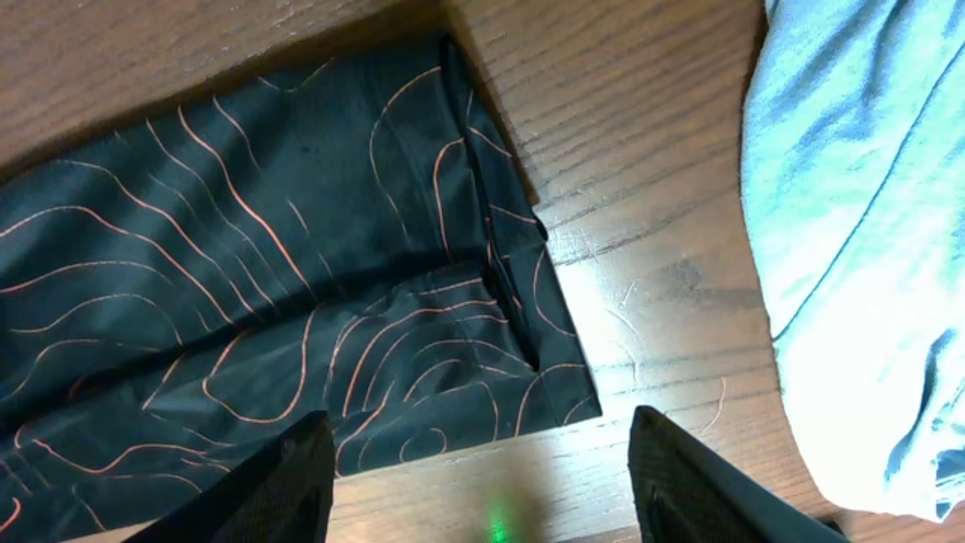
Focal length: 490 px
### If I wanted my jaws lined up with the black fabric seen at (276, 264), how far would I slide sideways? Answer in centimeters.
left by 7.3

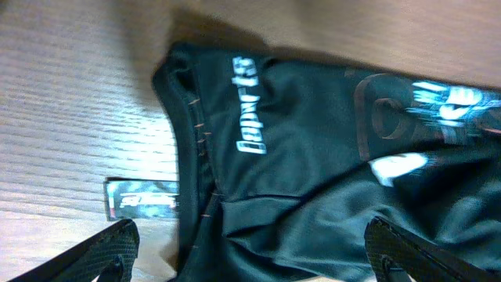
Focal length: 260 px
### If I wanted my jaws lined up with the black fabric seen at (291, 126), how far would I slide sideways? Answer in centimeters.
right by 2.4

